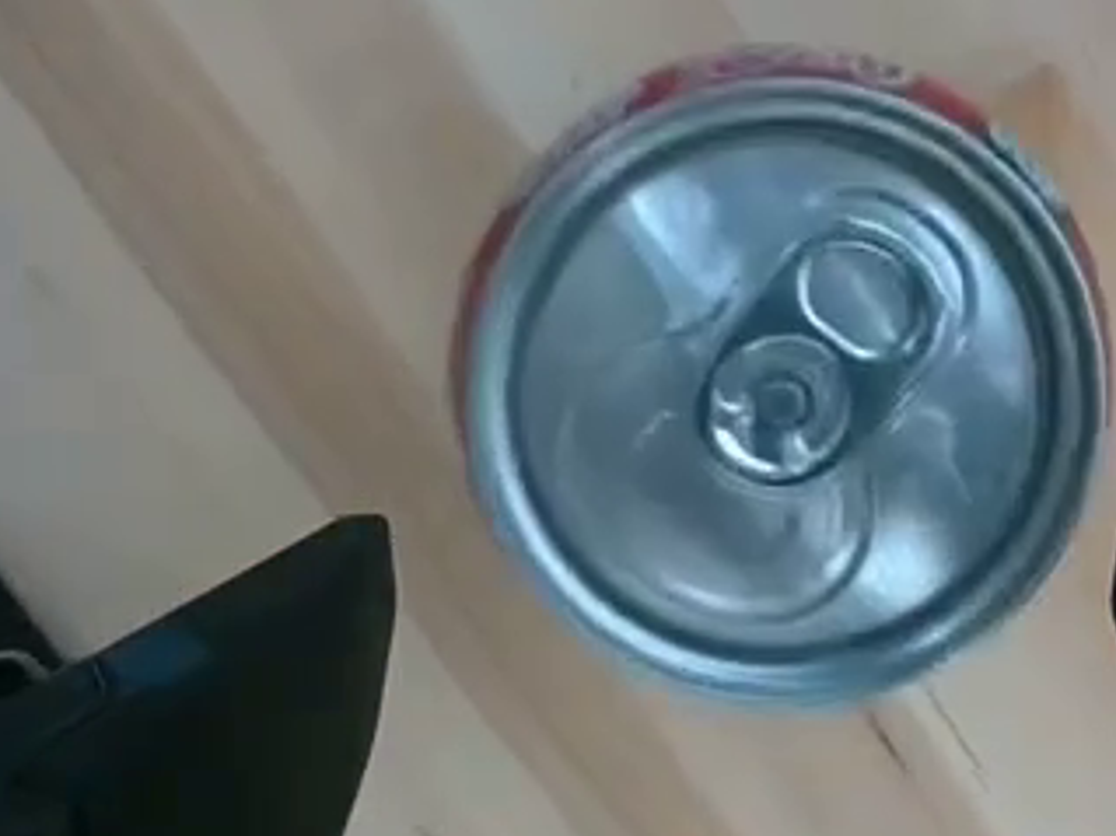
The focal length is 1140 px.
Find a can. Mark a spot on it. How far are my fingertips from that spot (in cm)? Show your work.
Where the fingertips would meet: pixel (786, 574), depth ≈ 10.9 cm
Can: pixel (778, 355), depth ≈ 9.7 cm
Ahead = object depth − fingertip depth = 9.7 − 10.9 = -1.2 cm
Right of the fingertips ≈ -0.2 cm
Down from the fingertips ≈ -2.1 cm
Straight-line distance = √(ahead² + right² + down²) = √((-1.2)² + (-0.2)² + (-2.1)²) = 2.4 cm
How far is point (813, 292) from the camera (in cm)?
9.7
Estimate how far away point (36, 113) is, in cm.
22.6
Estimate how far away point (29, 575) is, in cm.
23.7
